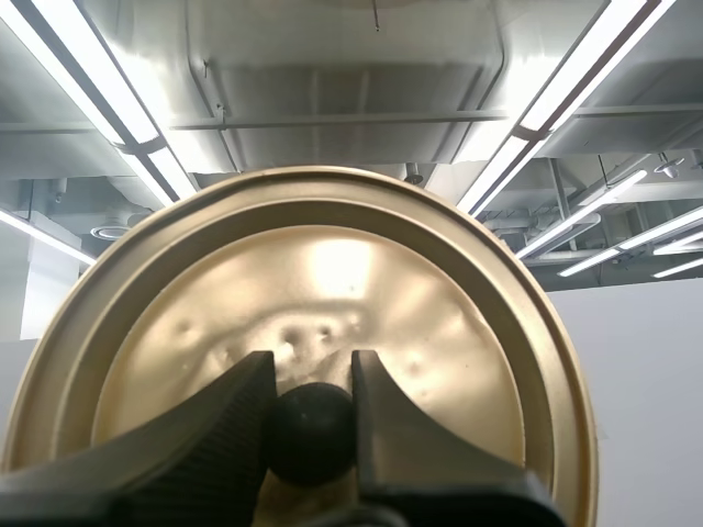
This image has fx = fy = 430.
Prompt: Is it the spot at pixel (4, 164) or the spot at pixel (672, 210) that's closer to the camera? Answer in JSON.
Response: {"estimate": "spot at pixel (4, 164)"}

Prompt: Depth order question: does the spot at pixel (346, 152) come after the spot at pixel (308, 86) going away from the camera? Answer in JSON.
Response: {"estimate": true}

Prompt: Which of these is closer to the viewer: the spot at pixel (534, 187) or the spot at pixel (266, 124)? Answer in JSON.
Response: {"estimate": "spot at pixel (266, 124)"}

